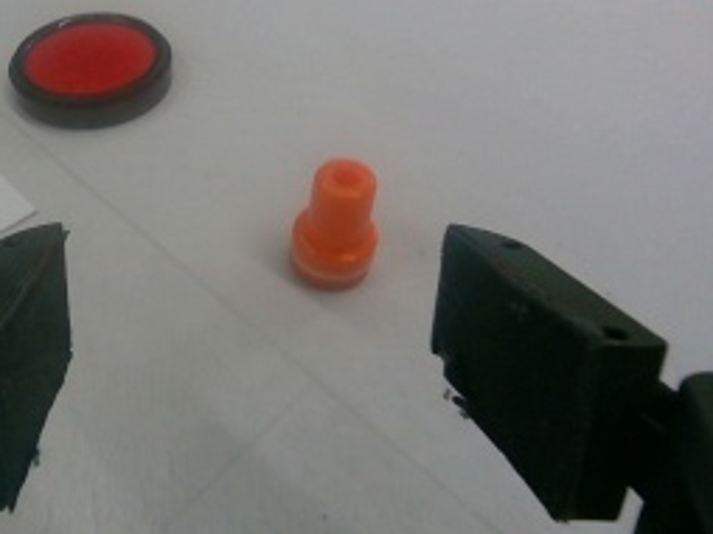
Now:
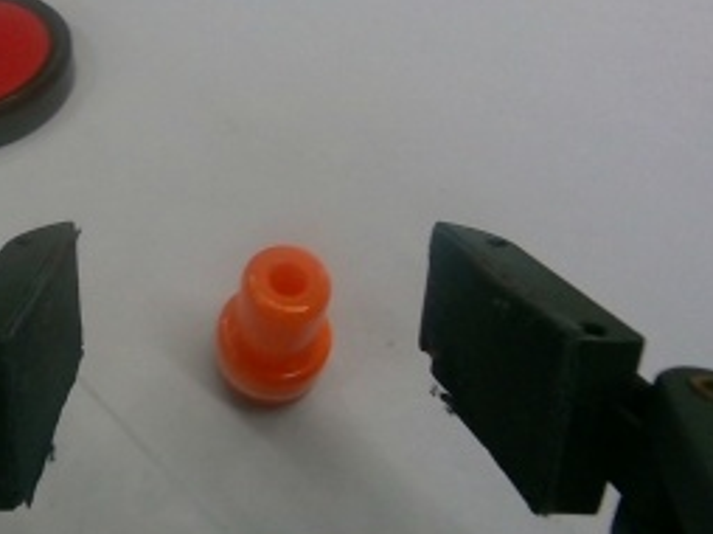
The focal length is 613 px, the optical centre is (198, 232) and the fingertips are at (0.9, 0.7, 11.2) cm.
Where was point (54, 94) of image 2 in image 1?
[159, 88]
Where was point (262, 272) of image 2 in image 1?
[327, 173]
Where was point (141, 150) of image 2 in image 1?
[226, 127]
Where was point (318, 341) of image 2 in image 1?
[367, 235]
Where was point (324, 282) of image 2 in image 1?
[371, 179]
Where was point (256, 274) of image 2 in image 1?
[324, 173]
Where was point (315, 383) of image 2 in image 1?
[365, 274]
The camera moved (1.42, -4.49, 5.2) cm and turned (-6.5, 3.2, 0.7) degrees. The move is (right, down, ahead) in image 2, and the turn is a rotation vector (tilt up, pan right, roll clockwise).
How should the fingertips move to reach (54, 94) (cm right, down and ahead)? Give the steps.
Match in image 1: (159, 88)
Lens distortion: small
Corrected for the turn = (159, 88) rotated by (6.5, -3.2, -0.7) degrees = (120, 12)
Disparity in y = 12 − 94 = -82 px
Pixels from centre = 12 − 232 = -220 px
Depth = (focal length × move down − pixels from centre × move ahead) / disparity = (613 × (-4.49) − (-220) × 5.2) / (-82) = (-2752.37 − (-1144)) / (-82) = -1608.37 / (-82) = 19.6 cm
Right of the camera = (x − centre x) × depth / focal length = (54 − 198) × 19.6 / 613 = -4.6 cm
Down from the camera = (y − centre y) × depth / focal length = (94 − 232) × 19.6 / 613 = -4.4 cm
From the fingertips = (right, down, depth) − fingertips = (-4.6, -4.4, 19.6) − (0.9, 0.7, 11.2) = (-5.5, -5.1, 8.4) cm
If I closed now, would that point be between the fingertips? no
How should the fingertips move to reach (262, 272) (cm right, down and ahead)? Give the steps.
Match in image 1: (327, 173)
Lens distortion: small
Corrected for the turn = (327, 173) rotated by (6.5, -3.2, -0.7) degrees = (292, 101)
Disparity in y = 101 − 272 = -171 px
Pixels from centre = 101 − 232 = -131 px
Depth = (focal length × move down − pixels from centre × move ahead) / disparity = (613 × (-4.49) − (-131) × 5.2) / (-171) = (-2752.37 − (-681.2)) / (-171) = -2071.17 / (-171) = 12.1 cm
Right of the camera = (x − centre x) × depth / focal length = (262 − 198) × 12.1 / 613 = 1.3 cm
Down from the camera = (y − centre y) × depth / focal length = (272 − 232) × 12.1 / 613 = 0.8 cm
From the fingertips = (right, down, depth) − fingertips = (1.3, 0.8, 12.1) − (0.9, 0.7, 11.2) = (0.4, 0.1, 0.9) cm
If I closed now, would that point be between the fingertips? maybe
